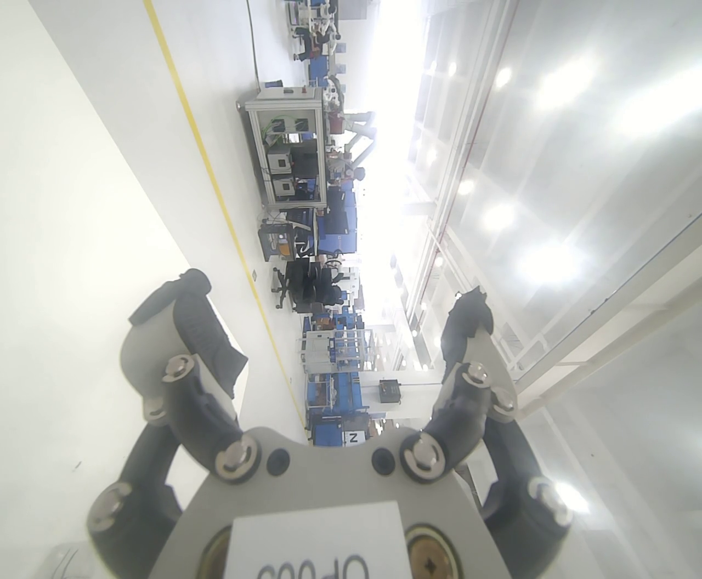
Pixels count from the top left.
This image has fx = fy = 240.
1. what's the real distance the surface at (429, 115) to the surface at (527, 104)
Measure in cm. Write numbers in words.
Two hundred forty-six centimetres.
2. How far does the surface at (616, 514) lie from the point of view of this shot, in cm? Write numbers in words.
Three hundred seventy-one centimetres.
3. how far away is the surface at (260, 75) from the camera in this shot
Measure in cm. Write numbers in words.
Three hundred twenty centimetres.
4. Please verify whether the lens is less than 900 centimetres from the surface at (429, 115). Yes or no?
Yes.
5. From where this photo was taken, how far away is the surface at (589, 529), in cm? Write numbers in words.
Three hundred ninety-eight centimetres.
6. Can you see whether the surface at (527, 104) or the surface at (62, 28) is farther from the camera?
The surface at (527, 104).
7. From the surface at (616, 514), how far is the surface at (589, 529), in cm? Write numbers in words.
Fifty-eight centimetres.
